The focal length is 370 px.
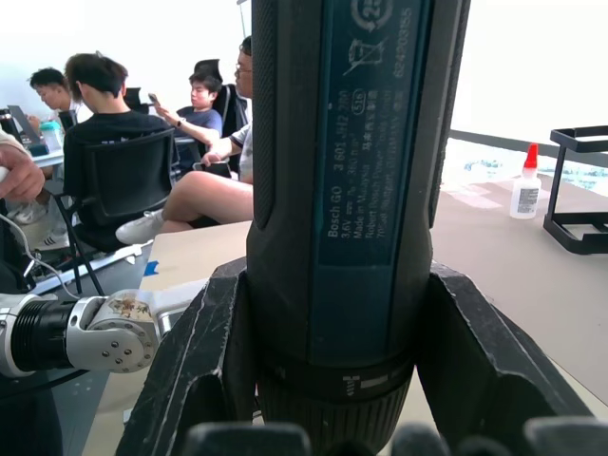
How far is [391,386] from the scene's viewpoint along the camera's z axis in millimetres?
76

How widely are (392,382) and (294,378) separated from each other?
0.066 feet

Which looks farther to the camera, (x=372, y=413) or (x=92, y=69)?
(x=92, y=69)

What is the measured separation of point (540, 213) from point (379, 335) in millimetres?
660

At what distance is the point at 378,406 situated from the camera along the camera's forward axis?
0.076 meters

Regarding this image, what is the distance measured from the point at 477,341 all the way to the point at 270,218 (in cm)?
3.9

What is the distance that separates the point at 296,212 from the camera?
0.062 metres

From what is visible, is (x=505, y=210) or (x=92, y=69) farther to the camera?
(x=92, y=69)

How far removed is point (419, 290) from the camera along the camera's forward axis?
7.1cm

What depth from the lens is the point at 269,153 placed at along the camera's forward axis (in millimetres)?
63

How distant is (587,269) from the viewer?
17.82 inches

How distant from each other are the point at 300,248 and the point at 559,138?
59.6cm

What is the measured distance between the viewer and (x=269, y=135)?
0.062 metres

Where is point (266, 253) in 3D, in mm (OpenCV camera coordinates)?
(-7, 5, 68)

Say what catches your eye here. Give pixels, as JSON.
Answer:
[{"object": "table", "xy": [204, 245]}]

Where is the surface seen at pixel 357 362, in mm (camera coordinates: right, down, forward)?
(10, 26, 70)

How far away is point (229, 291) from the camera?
0.069 m

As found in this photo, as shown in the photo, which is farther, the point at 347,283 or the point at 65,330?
the point at 65,330
